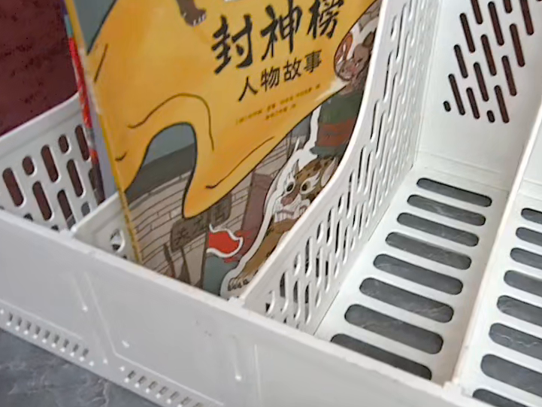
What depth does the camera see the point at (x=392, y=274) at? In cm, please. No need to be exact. Approximately 31cm.
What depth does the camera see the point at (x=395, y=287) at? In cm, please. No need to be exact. Approximately 30cm.
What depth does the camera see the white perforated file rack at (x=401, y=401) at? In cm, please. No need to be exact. Approximately 16cm.
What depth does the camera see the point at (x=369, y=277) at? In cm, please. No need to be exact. Approximately 31cm.
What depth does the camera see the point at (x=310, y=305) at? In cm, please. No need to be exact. Approximately 26cm.
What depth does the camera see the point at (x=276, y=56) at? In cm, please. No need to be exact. Approximately 23cm.
